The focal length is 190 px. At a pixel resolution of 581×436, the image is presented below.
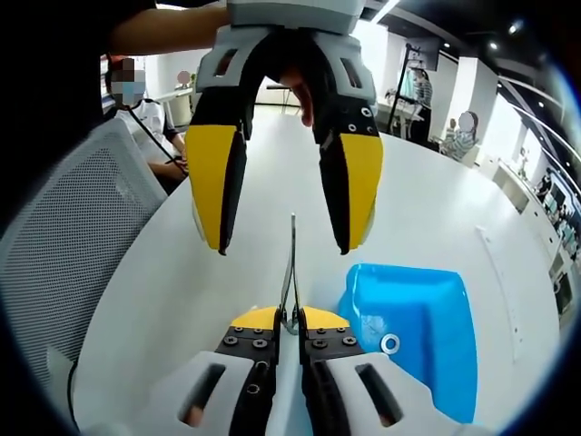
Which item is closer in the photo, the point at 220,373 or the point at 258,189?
the point at 220,373

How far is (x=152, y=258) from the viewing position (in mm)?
174

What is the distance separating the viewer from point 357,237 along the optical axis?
7.5 cm

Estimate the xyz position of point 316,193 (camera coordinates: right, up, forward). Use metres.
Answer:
(0.036, 0.042, 0.278)

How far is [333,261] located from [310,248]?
0.03 metres

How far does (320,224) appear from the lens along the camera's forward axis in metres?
0.23

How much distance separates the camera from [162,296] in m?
0.15

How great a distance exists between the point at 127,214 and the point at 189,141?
0.23 m

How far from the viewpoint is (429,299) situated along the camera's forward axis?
0.15 m

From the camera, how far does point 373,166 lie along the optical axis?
2.83 inches

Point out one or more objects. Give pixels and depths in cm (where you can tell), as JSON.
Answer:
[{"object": "blue container", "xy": [436, 294], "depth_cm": 14.1}, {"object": "tweezers", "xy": [290, 263]}]

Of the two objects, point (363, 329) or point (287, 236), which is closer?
point (363, 329)

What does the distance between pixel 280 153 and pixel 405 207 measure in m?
0.26

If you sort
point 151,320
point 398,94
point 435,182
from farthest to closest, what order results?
point 398,94, point 435,182, point 151,320

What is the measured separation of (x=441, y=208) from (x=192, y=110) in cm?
390.2

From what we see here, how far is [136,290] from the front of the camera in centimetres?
14.3

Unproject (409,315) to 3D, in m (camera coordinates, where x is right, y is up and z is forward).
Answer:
(0.118, -0.093, 0.148)

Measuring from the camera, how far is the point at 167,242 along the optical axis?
19.2 cm
